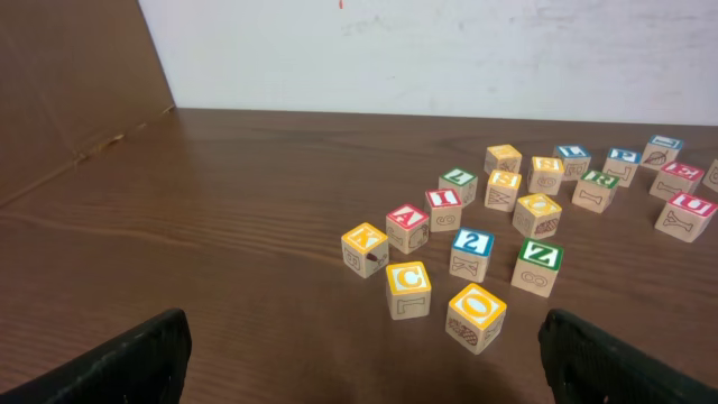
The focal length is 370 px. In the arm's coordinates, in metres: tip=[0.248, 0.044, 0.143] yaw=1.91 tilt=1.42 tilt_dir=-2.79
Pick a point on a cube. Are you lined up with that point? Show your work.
Cube: pixel (408, 228)
Going straight down, the gripper lands: below the image
Offset right in the image ≈ 0.035 m
Offset up in the image ≈ 0.193 m
Image right, in the arm's axes = (cos(yaw), sin(yaw)) = (cos(1.91), sin(1.91)) = (-0.333, 0.943)
Image up, in the arm's axes = (-sin(yaw), cos(yaw)) = (-0.943, -0.333)
Move = offset right * image right + offset up * image up = 0.035 * (-0.333, 0.943) + 0.193 * (-0.943, -0.333) = (-0.194, -0.031) m
Goal = tip + move = (0.248, 0.044) + (-0.194, -0.031) = (0.054, 0.013) m
Length of the move = sqrt((-0.194)^2 + (-0.031)^2) = 0.196 m
Lined up (within 0.02 m)? 0.196 >= 0.02, so no
